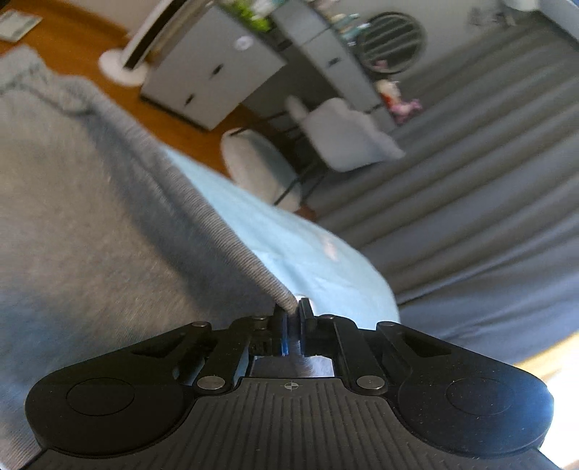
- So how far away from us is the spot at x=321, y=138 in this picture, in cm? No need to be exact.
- About 120 cm.
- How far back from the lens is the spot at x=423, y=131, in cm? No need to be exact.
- About 135 cm.
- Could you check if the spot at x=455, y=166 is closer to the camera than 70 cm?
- No.
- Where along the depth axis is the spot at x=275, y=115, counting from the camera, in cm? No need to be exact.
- About 131 cm.
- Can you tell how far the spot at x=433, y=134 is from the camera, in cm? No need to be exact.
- About 131 cm.
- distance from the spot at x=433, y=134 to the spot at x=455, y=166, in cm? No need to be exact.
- About 25 cm.
